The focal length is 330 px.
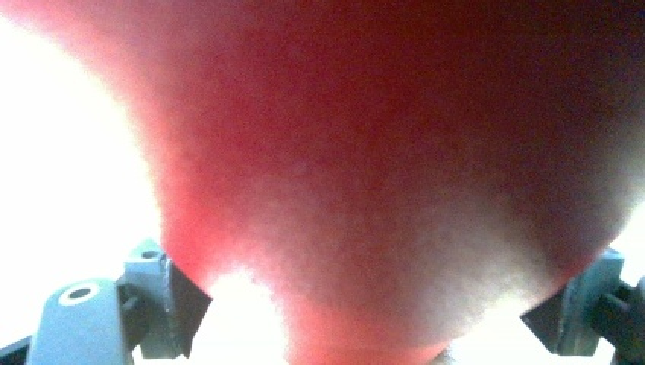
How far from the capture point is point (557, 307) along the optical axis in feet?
0.233

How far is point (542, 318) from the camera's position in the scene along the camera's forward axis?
0.076m

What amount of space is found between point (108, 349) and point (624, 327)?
0.091 metres

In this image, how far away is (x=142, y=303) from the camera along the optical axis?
7.1 centimetres

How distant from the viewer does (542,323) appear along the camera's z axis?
76mm

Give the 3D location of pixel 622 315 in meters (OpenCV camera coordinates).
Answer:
(0.057, 0.025, 0.063)

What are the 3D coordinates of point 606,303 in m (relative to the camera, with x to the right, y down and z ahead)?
(0.057, 0.024, 0.066)

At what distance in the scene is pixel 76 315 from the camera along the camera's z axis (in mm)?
58

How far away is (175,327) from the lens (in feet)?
0.241

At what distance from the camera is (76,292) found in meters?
0.066

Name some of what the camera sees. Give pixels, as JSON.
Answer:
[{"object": "red cup", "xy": [381, 152]}]

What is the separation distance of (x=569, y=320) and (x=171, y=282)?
8.5 cm

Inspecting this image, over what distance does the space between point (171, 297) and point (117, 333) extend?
16 mm

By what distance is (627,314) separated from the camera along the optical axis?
0.062m
